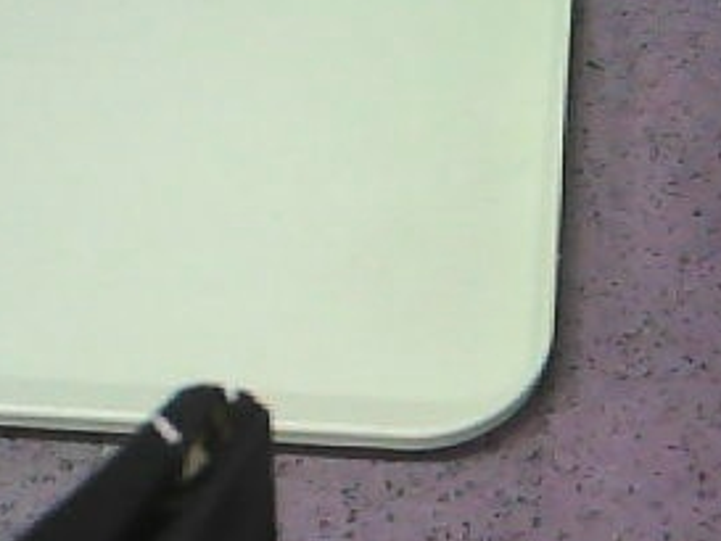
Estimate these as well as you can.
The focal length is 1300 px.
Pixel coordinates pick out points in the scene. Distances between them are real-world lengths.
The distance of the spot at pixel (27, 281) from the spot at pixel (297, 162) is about 8.4 cm.
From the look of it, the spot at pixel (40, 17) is 45.7 cm from the camera.
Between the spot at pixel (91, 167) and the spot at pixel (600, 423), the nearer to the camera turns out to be the spot at pixel (600, 423).
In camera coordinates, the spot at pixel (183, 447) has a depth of 10.2 cm.
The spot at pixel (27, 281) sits 37.8 cm from the camera.
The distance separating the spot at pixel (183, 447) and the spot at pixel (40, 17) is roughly 38.1 cm.
